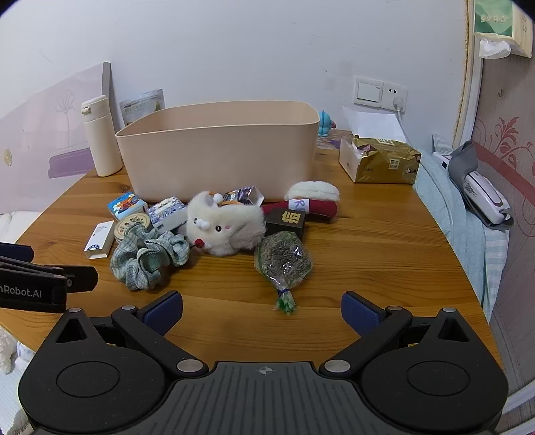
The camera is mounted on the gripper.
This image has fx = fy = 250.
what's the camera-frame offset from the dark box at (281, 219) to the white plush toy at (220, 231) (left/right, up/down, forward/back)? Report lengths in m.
Left: 0.063m / down: 0.013m / back: 0.013m.
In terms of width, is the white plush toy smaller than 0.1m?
Yes.
